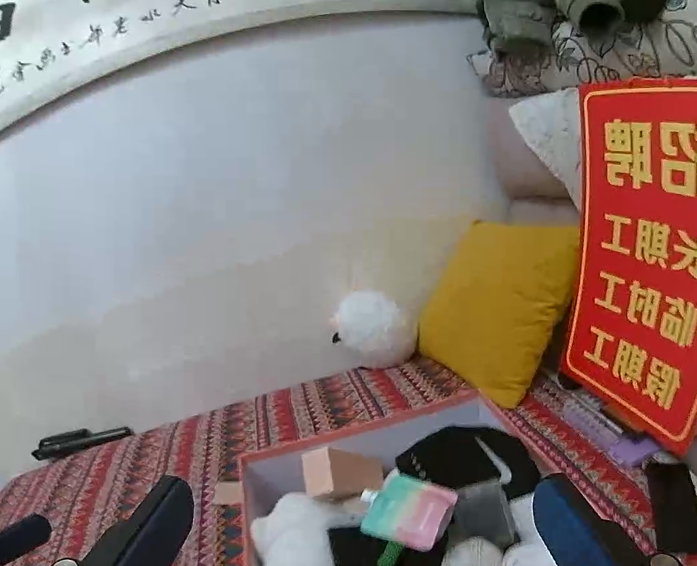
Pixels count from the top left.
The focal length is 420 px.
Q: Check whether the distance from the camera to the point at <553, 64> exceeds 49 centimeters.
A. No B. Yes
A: B
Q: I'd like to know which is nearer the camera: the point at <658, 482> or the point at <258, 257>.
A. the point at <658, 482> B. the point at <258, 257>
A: A
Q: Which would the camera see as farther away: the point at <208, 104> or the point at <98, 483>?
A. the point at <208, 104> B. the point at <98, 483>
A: A
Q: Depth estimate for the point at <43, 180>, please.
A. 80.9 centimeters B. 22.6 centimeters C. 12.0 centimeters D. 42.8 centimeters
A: A
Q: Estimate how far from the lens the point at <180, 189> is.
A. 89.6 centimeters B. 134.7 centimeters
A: A
